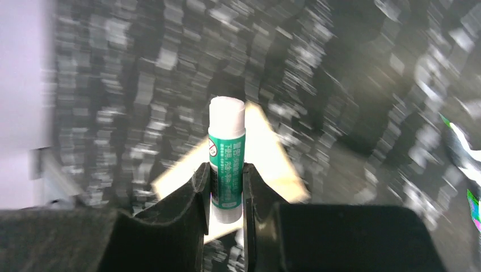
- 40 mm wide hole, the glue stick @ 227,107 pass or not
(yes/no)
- yes
